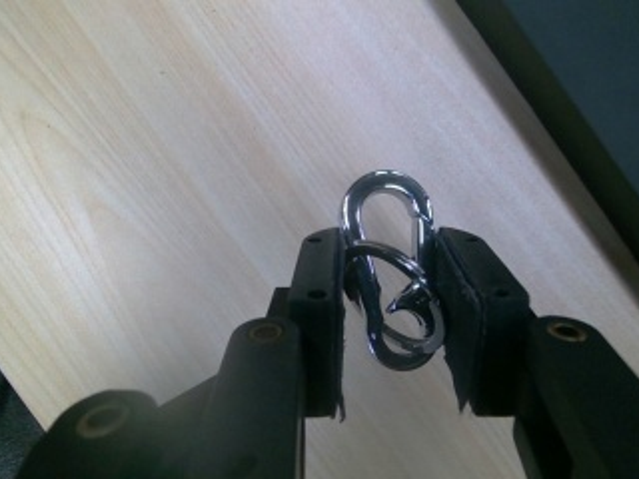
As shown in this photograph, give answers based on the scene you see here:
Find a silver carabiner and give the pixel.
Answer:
(390, 270)

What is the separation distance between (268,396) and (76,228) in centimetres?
14.2

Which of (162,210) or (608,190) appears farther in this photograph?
(162,210)

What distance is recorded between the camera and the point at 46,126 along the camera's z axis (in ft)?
0.556

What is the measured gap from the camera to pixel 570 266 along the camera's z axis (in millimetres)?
142

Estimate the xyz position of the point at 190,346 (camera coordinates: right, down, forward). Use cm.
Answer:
(-4.8, 4.0, 16.6)

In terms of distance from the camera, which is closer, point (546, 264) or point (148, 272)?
point (546, 264)

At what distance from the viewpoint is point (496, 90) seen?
142 mm

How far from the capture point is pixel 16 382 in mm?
179

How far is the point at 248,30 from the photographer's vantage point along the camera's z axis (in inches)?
6.10

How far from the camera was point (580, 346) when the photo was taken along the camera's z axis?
0.210ft

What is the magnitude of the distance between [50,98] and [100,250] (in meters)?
0.060

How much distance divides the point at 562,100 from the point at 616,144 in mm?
34

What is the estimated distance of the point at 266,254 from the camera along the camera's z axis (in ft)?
0.522

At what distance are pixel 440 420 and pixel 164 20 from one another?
0.175 metres

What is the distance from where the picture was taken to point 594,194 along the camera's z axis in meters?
0.138

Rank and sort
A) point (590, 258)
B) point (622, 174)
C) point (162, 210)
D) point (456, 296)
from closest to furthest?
point (456, 296) → point (622, 174) → point (590, 258) → point (162, 210)

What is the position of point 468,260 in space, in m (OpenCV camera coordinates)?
(0.030, 0.004, 0.087)
